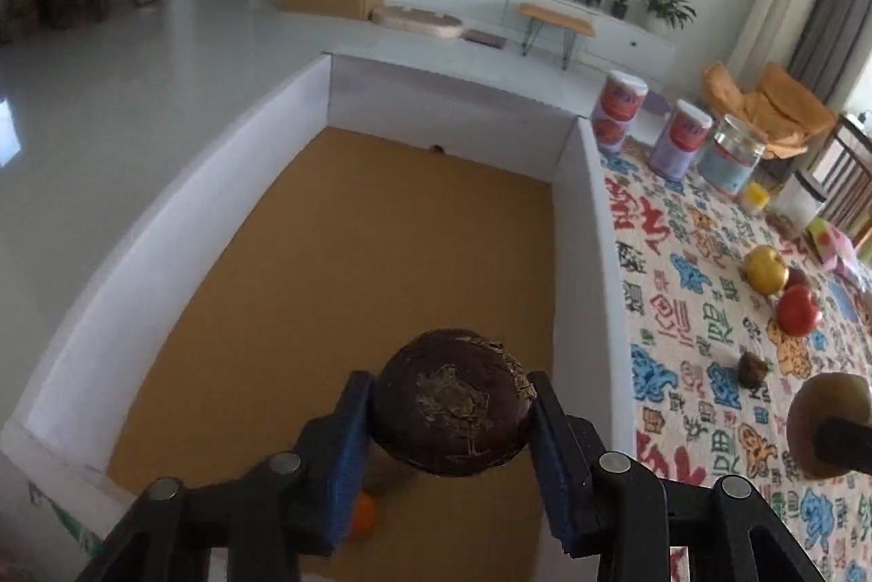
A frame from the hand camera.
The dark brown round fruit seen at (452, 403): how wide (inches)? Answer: 1.6 in
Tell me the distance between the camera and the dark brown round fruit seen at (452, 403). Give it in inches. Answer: 4.0 in
